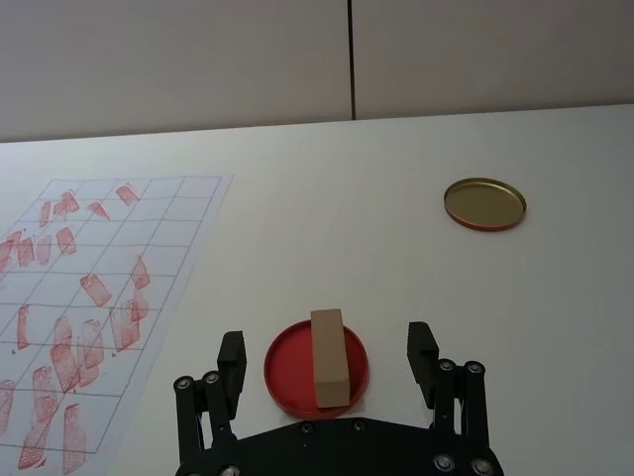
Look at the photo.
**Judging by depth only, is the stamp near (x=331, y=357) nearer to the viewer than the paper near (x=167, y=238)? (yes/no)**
yes

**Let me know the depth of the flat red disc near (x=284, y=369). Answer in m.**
0.243 m

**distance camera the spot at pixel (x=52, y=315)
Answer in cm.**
29.8 cm

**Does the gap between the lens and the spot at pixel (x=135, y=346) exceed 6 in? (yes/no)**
yes

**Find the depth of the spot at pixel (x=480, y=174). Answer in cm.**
36.8 cm

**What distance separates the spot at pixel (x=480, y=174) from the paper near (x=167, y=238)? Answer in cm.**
29.5 cm

